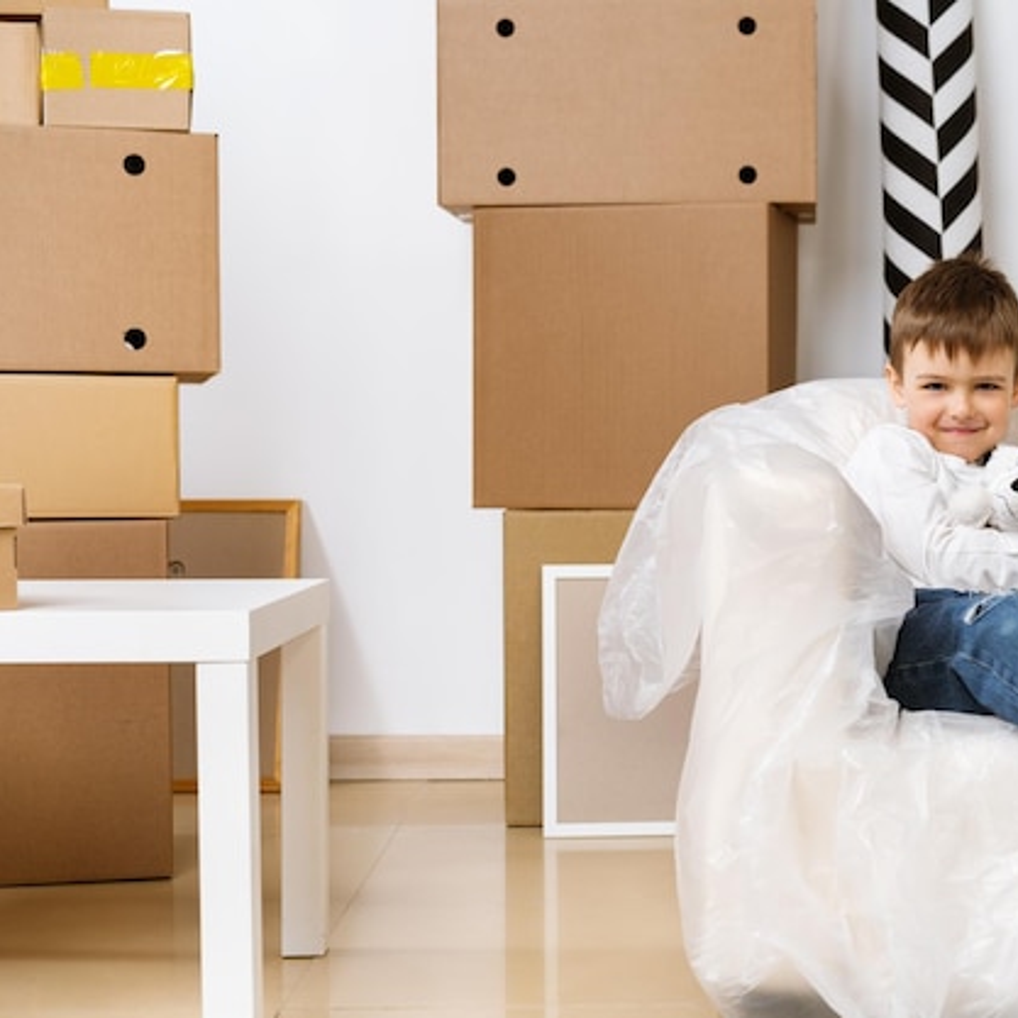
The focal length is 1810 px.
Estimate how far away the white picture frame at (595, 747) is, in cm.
257.2
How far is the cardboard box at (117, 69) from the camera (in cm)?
222.1
